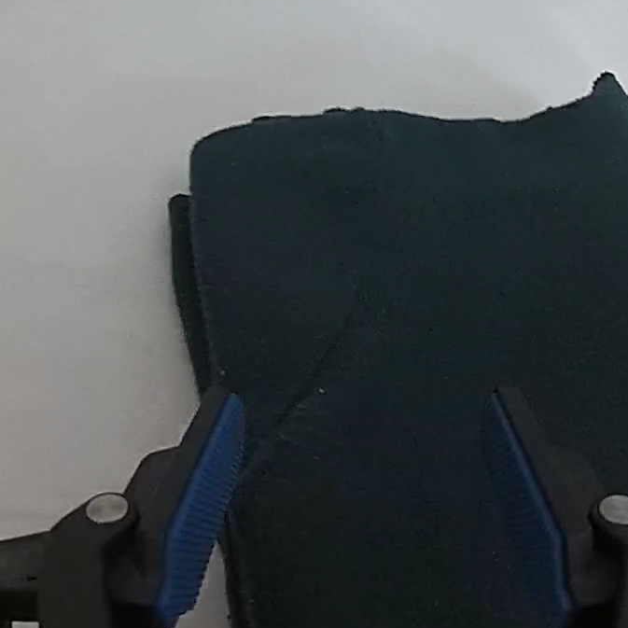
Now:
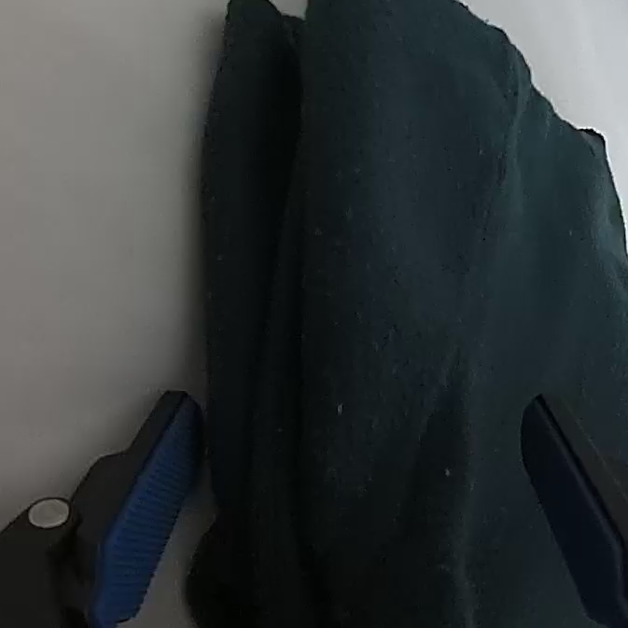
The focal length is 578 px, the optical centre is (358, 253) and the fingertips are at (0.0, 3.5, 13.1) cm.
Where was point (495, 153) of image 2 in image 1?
[364, 188]
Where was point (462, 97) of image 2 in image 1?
[313, 172]
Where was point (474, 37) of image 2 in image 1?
[323, 128]
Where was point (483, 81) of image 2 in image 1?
[337, 150]
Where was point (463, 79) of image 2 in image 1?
[309, 161]
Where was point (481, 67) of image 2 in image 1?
[336, 142]
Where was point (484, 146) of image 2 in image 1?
[349, 190]
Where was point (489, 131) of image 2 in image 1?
[351, 178]
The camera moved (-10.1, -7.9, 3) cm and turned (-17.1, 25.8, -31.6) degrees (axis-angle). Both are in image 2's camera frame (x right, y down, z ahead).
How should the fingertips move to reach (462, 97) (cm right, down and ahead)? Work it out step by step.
Match in image 1: (313, 172)
Lens distortion: small
Without the rotation = (313, 172) rotated by (17.1, -25.8, 31.6) degrees = (135, -133)
Parallax in x = 135 - 462 = -327 px
Pixels from centre = 135 - 358 = -223 px
Depth = (focal length * move right - pixels from centre * move ahead) / parallax = (578 * (-10.1) - (-223) * 3) / (-327) = (-5837.8 - (-669)) / (-327) = -5168.8 / (-327) = 15.8 cm
Right of the camera ≈ 3.0 cm
Down from the camera ≈ -4.4 cm
Offset = (right, down, depth) - fingertips = (3.0, -4.4, 15.8) - (0.0, 3.5, 13.1) = (3.0, -7.9, 2.7) cm
Between the fingers? no
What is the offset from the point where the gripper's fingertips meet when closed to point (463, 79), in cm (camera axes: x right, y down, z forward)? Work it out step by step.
Match in image 1: (309, 161)
Lens distortion: small
Without the rotation = (309, 161) rotated by (17.1, -25.8, 31.6) degrees = (138, -149)
Parallax in x = 138 - 463 = -325 px
Pixels from centre = 138 - 358 = -220 px
Depth = (focal length * move right - pixels from centre * move ahead) / parallax = (578 * (-10.1) - (-220) * 3) / (-325) = (-5837.8 - (-660)) / (-325) = -5177.8 / (-325) = 15.9 cm
Right of the camera ≈ 3.0 cm
Down from the camera ≈ -5.0 cm
Offset = (right, down, depth) - fingertips = (3.0, -5.0, 15.9) - (0.0, 3.5, 13.1) = (3.0, -8.5, 2.8) cm
Between the fingers? no
